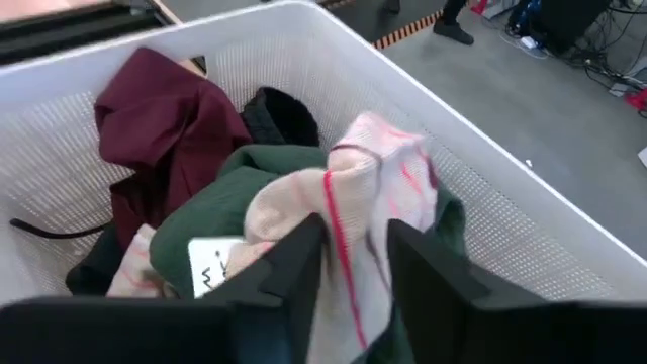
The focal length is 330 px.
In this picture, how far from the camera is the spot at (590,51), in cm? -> 260.4 centimetres
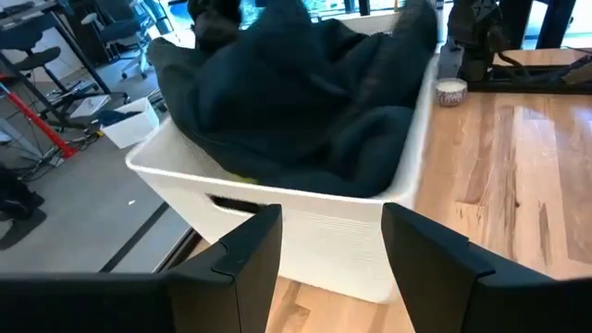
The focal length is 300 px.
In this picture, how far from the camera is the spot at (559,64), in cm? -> 62.4 centimetres
